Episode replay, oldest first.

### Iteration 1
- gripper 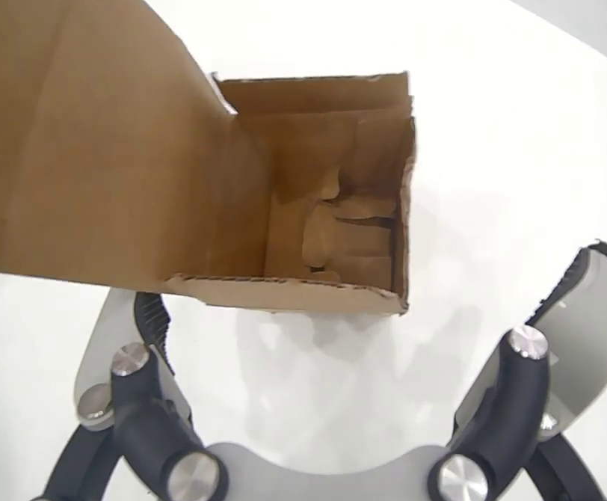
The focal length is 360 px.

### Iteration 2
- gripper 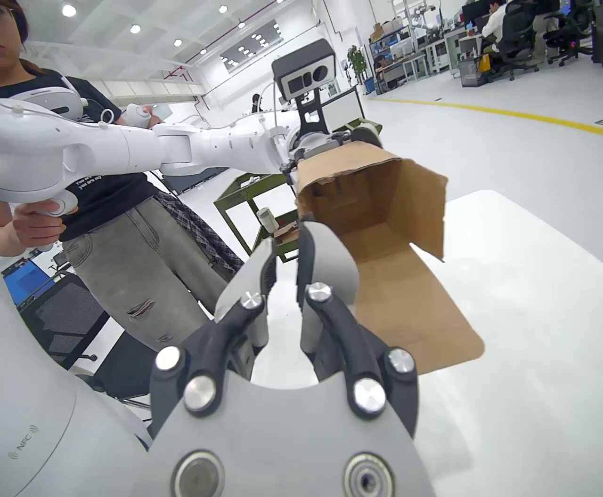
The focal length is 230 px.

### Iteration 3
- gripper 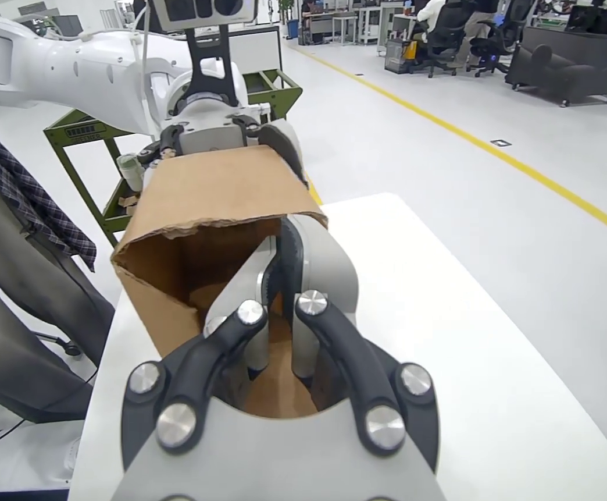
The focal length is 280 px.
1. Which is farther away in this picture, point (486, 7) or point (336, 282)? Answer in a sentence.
The more distant is point (486, 7).
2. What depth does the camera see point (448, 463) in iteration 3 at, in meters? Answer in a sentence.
It's 0.287 m away.
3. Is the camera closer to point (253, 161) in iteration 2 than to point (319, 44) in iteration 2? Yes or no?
no
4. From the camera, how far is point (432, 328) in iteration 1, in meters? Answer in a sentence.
The depth is 0.203 m.
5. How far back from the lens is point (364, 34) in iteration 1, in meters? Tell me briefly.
0.240 m, roughly.
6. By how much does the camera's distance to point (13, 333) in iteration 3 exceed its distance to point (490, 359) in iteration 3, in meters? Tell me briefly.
Roughly 0.114 m.
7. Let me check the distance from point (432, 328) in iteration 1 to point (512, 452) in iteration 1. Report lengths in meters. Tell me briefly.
~0.146 m
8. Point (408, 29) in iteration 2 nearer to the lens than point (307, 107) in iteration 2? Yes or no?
no
